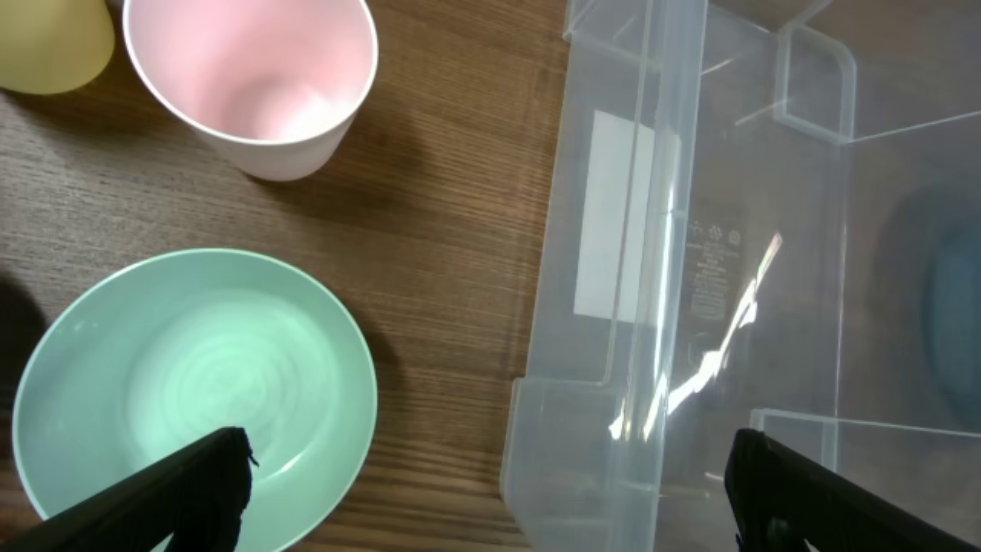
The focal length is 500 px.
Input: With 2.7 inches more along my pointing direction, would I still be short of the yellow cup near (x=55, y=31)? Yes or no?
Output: Yes.
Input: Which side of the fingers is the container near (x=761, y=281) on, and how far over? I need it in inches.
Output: right: 7.1
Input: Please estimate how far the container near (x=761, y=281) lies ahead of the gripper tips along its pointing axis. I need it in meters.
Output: 0.227
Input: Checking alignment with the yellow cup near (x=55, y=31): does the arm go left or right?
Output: left
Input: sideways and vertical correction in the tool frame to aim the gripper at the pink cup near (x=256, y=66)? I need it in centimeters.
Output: left: 10.8, up: 5.9
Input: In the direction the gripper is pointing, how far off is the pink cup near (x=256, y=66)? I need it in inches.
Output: 7.0
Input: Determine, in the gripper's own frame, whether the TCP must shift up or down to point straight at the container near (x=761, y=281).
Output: down
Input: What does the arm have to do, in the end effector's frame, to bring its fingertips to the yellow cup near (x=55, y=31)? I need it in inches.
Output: left: 6.1, up: 2.9, forward: 4.9
